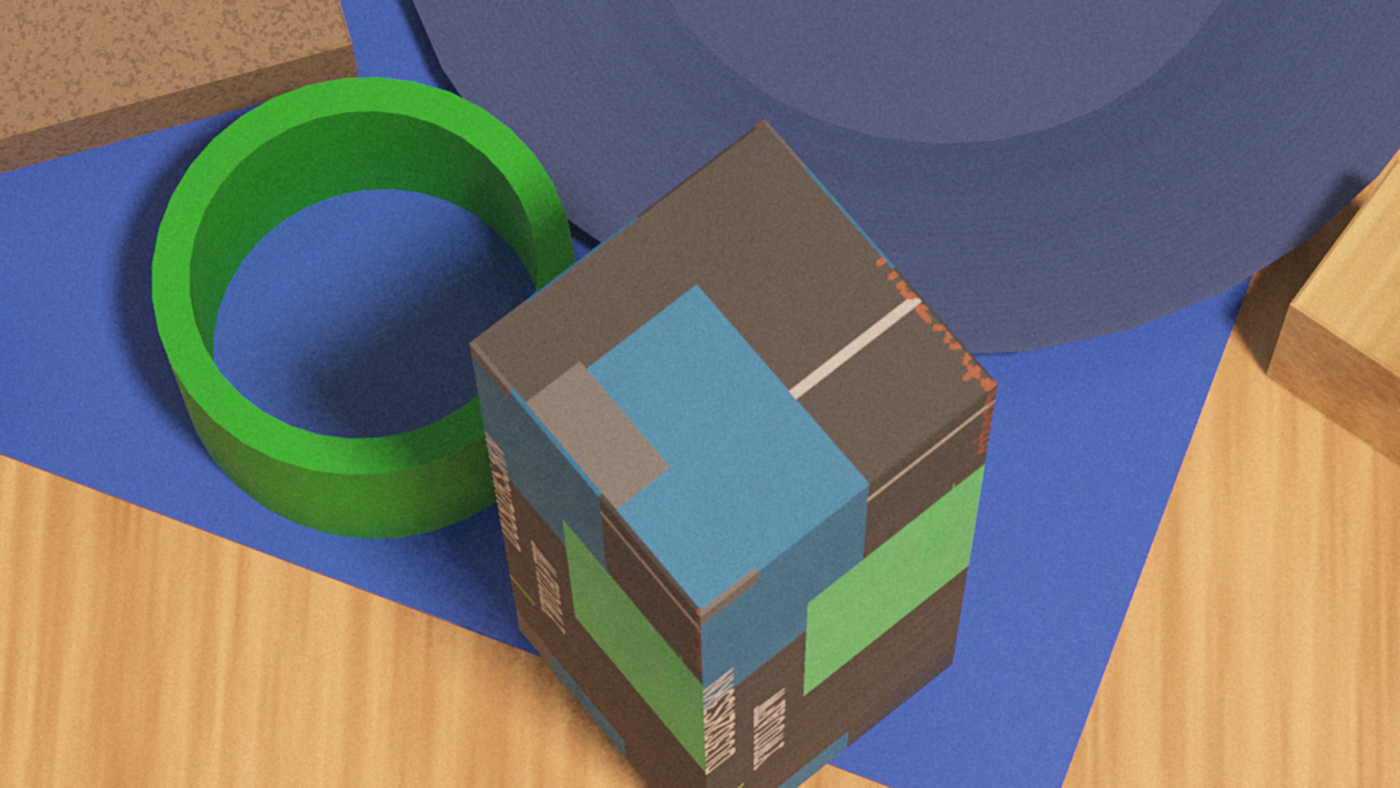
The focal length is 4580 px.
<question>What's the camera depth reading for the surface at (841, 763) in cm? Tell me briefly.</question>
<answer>Depth: 101.0 centimeters.</answer>
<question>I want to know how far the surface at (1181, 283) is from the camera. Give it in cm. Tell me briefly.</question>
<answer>About 102.9 centimeters.</answer>
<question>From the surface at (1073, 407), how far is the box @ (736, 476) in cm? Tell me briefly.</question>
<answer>Around 22.4 centimeters.</answer>
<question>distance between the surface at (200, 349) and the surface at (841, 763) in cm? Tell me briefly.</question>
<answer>roughly 16.8 centimeters</answer>
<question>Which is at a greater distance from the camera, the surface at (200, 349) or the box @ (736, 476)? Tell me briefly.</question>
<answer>The surface at (200, 349), by depth.</answer>
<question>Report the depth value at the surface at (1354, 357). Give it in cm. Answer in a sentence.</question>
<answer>That's 99.5 centimeters.</answer>
